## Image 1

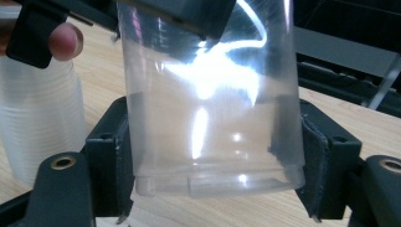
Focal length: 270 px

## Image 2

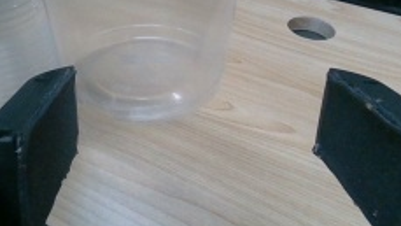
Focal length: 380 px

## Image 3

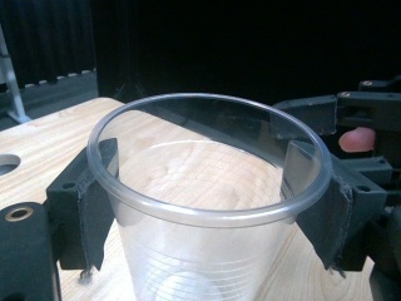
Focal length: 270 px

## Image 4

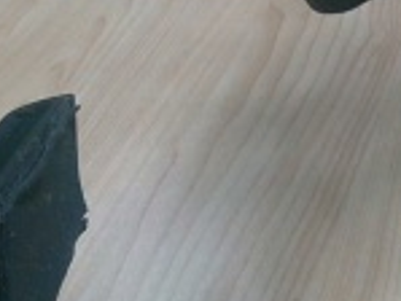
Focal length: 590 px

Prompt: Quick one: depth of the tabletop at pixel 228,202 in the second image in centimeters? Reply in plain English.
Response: The camera's distance to the tabletop at pixel 228,202 in the second image comes out to 24.8 cm.

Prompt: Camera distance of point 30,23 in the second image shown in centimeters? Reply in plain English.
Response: Along the camera's viewing axis, point 30,23 in the second image shown is 20.7 cm out.

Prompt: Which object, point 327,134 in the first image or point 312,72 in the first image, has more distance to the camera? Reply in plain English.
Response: Comparing point 327,134 in the first image with point 312,72 in the first image, the object at greater depth is point 312,72 in the first image.

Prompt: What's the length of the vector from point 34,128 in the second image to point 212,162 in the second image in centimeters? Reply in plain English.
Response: Between point 34,128 in the second image and point 212,162 in the second image, the distance is 20.6 cm.

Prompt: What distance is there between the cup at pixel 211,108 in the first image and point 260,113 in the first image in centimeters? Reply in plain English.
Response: The straight-line distance between the cup at pixel 211,108 in the first image and point 260,113 in the first image is 1.3 cm.

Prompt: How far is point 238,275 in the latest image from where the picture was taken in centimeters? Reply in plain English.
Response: From where the picture was taken, point 238,275 in the latest image is about 24.2 cm away.

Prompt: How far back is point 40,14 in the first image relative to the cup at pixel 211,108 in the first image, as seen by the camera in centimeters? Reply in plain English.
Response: The difference in camera distance, point 40,14 in the first image minus the cup at pixel 211,108 in the first image, is 4.5 cm.

